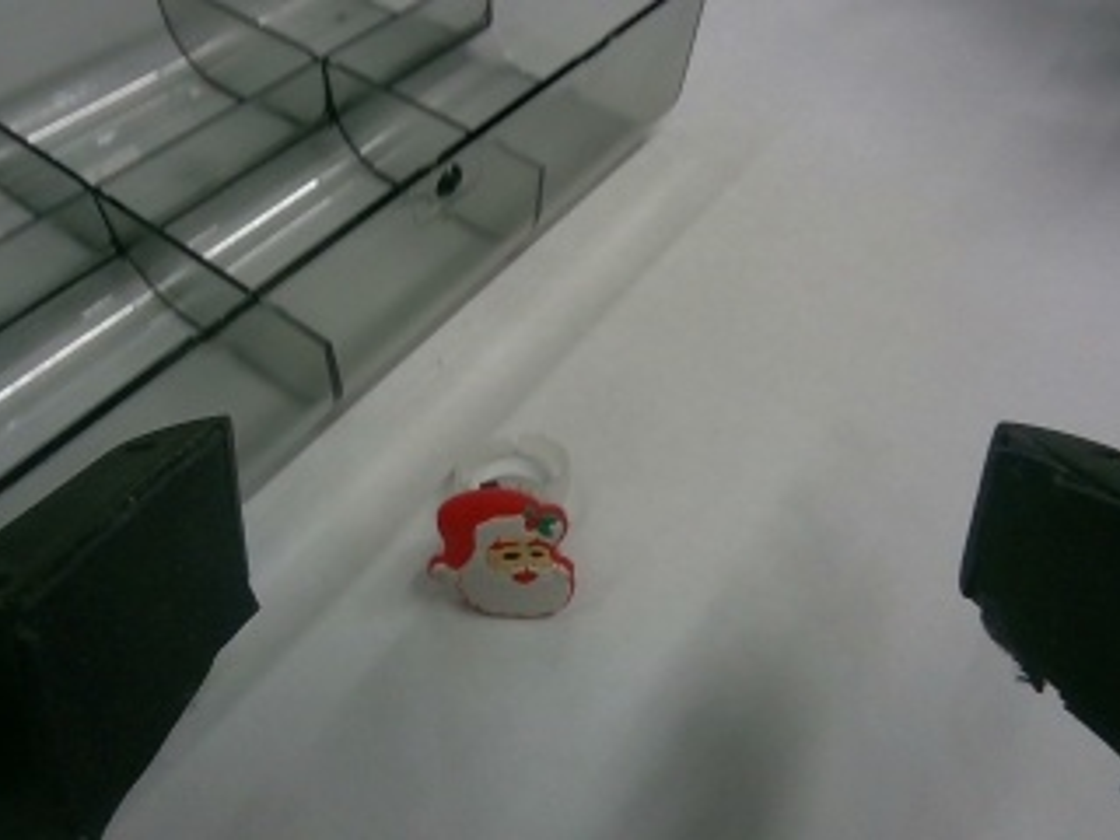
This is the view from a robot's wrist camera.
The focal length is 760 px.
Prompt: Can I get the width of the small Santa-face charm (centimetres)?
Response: About 2.0cm.

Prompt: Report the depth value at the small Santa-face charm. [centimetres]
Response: About 11.6cm.

